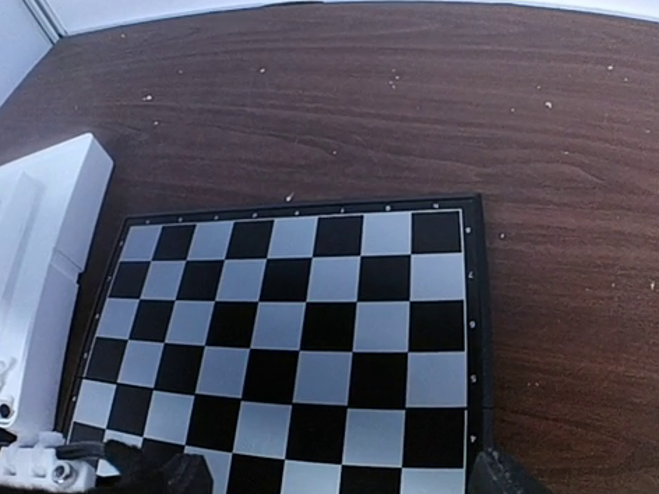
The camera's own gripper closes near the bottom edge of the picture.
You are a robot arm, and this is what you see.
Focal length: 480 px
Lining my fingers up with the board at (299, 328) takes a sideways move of two centimetres left.
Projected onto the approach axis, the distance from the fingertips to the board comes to seventeen centimetres.
